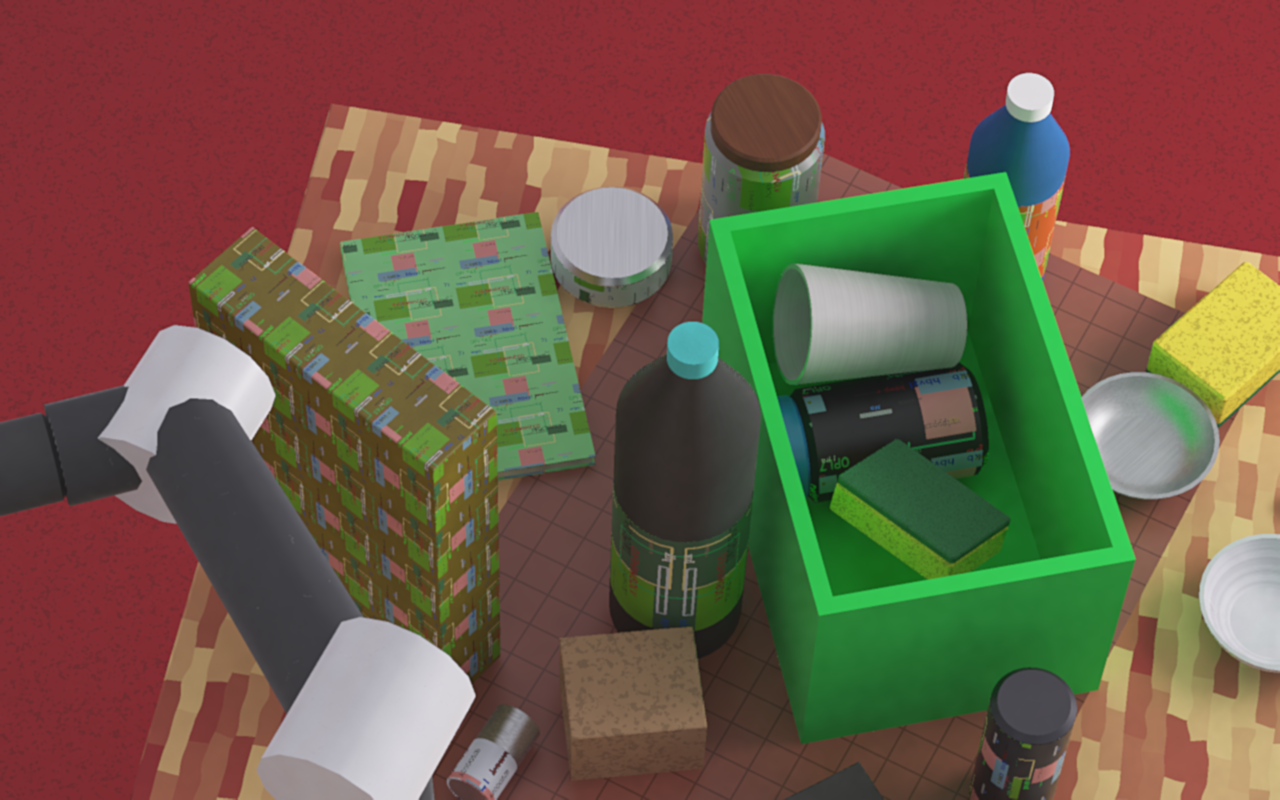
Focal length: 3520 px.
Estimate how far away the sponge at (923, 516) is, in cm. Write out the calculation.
Actual size ≈ 10.5 cm
Opposite edges: (853, 466), (986, 560)
Apparent size = sqrt((986 - 853)^2 + (560 - 466)^2) = 163 px
Distance from the camera = focal length * actual size / apparent size = 3520 * 10.5 / 163 = 226.7 cm
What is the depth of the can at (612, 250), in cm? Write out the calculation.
Actual size ≈ 8.8 cm
Opposite edges: (612, 186), (612, 307)
Apparent size = 307 - 186 = 121 px
Distance from the camera = focal length * actual size / apparent size = 3520 * 8.8 / 121 = 256.0 cm
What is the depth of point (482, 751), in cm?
223.0
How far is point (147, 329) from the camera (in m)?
3.57
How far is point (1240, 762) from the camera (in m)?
2.28
